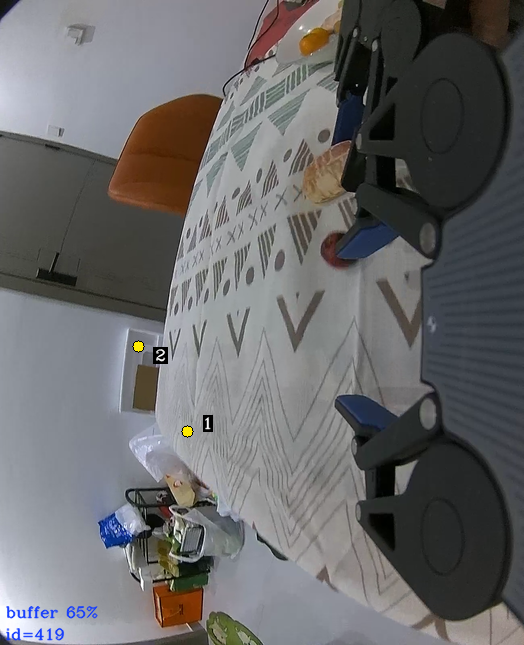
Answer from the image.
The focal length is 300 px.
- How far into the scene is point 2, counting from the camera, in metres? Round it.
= 1.5
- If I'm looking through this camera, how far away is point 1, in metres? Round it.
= 0.3
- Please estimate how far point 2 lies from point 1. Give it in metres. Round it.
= 1.3
